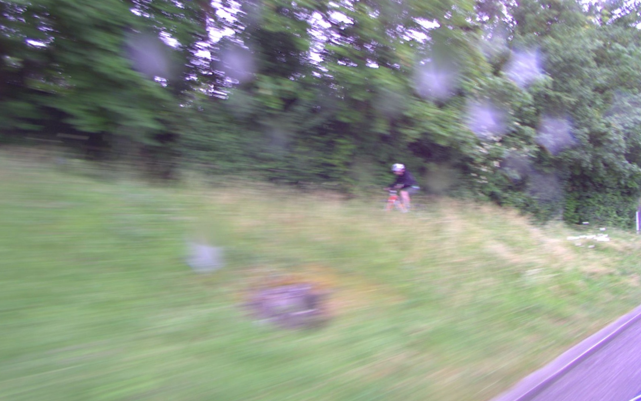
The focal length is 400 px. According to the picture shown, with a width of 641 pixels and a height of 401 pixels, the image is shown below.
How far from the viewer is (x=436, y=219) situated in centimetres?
851

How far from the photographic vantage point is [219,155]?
984 centimetres

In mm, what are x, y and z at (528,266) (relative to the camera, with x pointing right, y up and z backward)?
(3327, -1013, -6341)

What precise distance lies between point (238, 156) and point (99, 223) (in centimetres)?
547

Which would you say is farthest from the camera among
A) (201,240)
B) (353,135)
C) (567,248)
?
(353,135)

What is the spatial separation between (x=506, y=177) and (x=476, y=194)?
8.39 feet

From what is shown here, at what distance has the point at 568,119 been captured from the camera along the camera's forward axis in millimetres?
14945

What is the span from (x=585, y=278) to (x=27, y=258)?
780 centimetres

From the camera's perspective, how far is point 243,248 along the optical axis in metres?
5.52

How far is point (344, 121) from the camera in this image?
11.7 m

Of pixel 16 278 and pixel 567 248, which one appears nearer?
pixel 16 278

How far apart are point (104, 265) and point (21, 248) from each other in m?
0.78

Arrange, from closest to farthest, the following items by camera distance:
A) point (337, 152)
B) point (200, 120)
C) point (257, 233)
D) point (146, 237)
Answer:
point (146, 237) → point (257, 233) → point (200, 120) → point (337, 152)

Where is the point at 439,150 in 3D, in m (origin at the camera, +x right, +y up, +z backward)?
(4.86, 1.95, -16.28)

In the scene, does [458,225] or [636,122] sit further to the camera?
[636,122]

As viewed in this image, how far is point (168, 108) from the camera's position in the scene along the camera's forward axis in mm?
9670

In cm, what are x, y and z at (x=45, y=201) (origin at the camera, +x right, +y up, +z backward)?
(-330, -1, -478)

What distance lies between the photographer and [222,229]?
5748 mm

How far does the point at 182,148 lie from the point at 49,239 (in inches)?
227

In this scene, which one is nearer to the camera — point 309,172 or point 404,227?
point 404,227

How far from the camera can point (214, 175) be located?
967 cm

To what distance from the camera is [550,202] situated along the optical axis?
15865mm

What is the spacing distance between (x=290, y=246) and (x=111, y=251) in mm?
2472
